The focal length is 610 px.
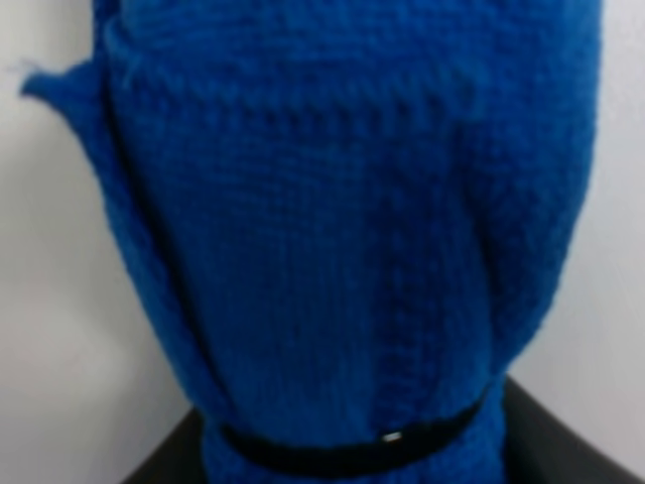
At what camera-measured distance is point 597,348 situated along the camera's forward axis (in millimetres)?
126

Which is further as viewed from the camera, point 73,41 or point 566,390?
point 566,390

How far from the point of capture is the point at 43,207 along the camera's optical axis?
0.11m

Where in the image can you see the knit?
(343,222)

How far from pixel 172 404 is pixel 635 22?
113mm

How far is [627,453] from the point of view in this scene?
0.13m

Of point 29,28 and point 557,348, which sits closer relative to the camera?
point 29,28

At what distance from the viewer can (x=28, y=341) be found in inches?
4.70

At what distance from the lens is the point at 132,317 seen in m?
0.12

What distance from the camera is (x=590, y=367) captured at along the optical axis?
0.13 m

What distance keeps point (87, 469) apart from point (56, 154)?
6.5 centimetres

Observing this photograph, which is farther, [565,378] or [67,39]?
[565,378]

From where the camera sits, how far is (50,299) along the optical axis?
11.8 cm

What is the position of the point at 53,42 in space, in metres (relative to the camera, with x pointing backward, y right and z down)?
(-0.105, -0.045, -0.033)

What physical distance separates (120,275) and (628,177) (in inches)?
3.87

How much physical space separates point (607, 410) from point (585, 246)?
0.04 m

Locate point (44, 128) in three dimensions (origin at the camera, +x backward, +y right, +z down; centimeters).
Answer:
(-10.9, -4.9, -1.9)

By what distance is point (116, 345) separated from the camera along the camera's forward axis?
0.396 ft
